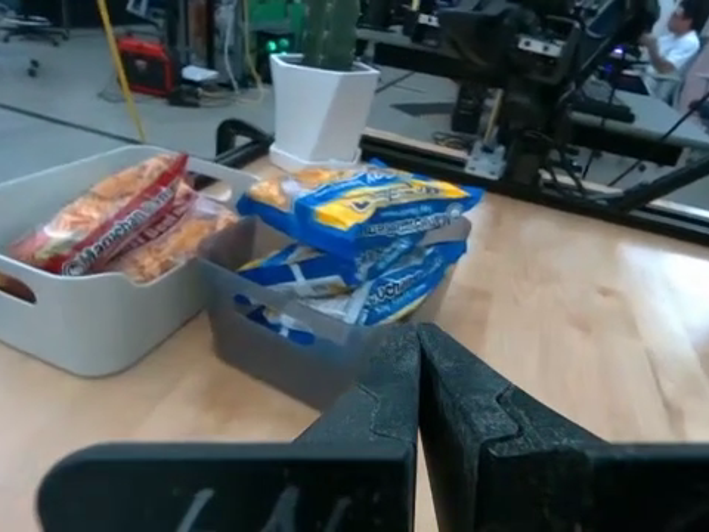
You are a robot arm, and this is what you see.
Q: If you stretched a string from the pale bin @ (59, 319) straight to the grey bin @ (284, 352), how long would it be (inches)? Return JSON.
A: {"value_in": 5}
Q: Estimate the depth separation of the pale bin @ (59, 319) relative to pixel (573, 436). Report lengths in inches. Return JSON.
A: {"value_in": 9}
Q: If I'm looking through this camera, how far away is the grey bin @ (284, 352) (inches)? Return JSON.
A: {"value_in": 12}
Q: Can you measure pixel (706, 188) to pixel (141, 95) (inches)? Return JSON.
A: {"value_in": 172}
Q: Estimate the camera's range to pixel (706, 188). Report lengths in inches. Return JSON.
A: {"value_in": 125}
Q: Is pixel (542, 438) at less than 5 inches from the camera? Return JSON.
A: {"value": true}
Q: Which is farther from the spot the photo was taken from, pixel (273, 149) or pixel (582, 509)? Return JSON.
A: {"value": "pixel (273, 149)"}
